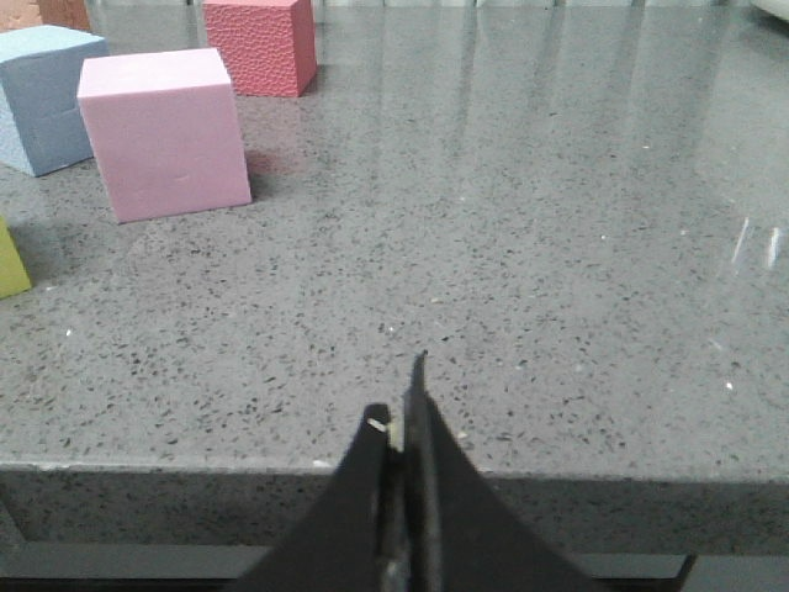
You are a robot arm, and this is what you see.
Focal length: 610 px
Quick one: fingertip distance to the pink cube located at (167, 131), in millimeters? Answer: approx. 207 mm
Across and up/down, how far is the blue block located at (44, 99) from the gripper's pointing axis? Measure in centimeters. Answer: left: 18 cm / up: 5 cm
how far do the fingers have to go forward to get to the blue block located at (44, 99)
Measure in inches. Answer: approx. 9 in
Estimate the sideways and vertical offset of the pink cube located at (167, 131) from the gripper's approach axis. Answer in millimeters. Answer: left: 102 mm / up: 39 mm
